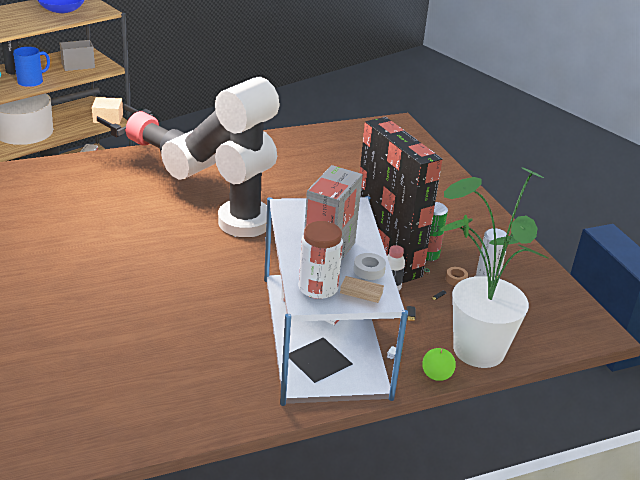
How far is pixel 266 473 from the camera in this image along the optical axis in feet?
8.80

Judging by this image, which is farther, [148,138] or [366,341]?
[148,138]

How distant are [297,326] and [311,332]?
0.03 metres

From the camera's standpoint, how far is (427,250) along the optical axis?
2.02 m

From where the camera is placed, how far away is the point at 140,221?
2.10 metres

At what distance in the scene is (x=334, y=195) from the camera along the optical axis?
155.2cm

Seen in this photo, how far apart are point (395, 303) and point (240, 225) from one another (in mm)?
600

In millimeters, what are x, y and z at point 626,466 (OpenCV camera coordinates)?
(518, 383, 1494)

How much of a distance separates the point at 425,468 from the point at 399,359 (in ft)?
4.11

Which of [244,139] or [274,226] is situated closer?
[274,226]

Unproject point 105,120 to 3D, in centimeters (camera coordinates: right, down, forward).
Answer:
(-54.3, -30.3, 223.8)

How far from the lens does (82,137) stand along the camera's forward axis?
3069mm

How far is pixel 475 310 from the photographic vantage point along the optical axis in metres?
1.69

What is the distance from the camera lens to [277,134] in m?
2.50

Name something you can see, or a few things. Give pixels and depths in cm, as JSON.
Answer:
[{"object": "tile", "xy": [319, 359], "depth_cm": 171.8}]

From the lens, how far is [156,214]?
2.13 meters

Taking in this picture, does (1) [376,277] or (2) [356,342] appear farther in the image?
(2) [356,342]

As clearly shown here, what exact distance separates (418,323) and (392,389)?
0.24 metres
